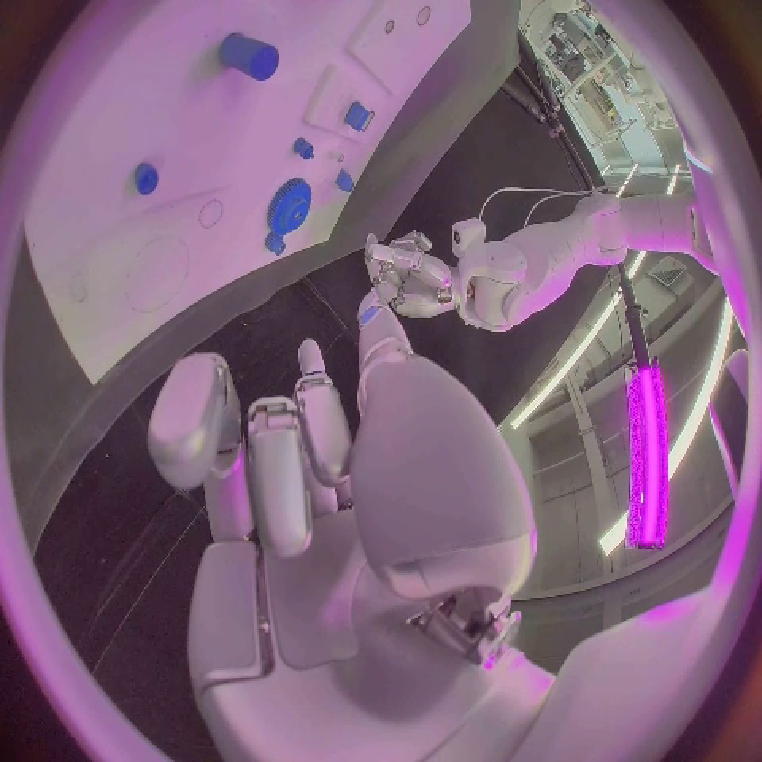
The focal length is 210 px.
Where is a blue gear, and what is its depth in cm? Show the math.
Location: (289, 203)
Edges: (276, 234), (304, 179)
Size in the image = √((304 - 276)² + (234 - 179)²) = 62 px
Physical size ≈ 6.1 cm
Depth = focal length · physical size / size in the image = 210 · 6.1 / 62 = 20.7 cm
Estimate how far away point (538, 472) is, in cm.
208.9
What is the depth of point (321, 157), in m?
0.194
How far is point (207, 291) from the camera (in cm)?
19.1
